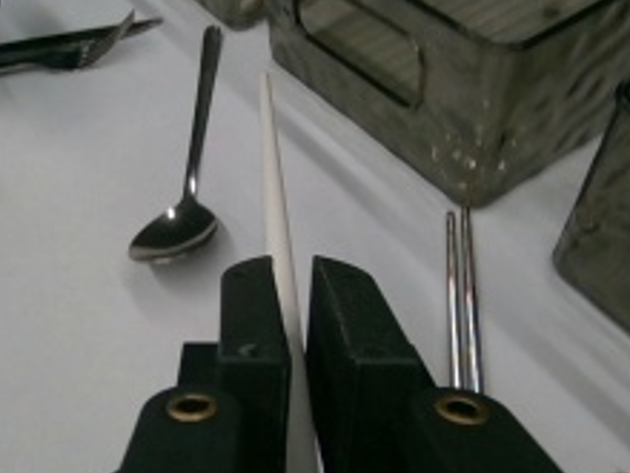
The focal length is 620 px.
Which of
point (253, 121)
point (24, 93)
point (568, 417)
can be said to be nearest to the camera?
point (568, 417)

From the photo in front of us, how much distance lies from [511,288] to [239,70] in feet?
0.604

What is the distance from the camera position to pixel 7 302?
246mm

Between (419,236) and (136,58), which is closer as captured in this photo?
(419,236)

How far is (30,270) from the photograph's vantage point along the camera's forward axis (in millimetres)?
256

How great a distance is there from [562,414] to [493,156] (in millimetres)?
94

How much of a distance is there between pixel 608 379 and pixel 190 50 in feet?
0.866

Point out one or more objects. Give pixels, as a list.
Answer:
- chopstick [276, 190]

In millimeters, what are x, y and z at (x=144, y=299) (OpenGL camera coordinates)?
(-69, -25, -243)

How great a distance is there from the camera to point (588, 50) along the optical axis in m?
0.231

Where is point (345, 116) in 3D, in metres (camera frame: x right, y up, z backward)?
(0.013, 0.057, -0.305)

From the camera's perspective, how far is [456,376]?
0.216 metres

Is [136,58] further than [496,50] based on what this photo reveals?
Yes

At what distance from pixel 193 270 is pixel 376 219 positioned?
78mm

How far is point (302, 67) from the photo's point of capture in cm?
31.5

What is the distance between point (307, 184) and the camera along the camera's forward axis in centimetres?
27.8

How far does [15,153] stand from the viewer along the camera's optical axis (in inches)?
12.08

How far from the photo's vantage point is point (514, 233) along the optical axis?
0.835 feet
